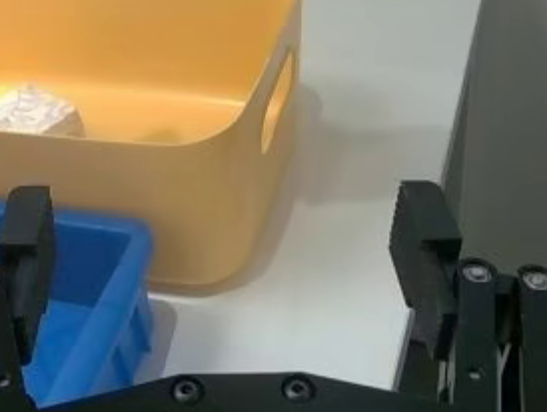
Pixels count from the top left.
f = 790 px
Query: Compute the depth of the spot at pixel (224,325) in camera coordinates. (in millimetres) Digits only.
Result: 444
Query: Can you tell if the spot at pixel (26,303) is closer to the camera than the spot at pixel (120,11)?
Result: yes
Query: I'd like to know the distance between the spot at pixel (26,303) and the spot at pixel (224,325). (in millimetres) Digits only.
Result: 296
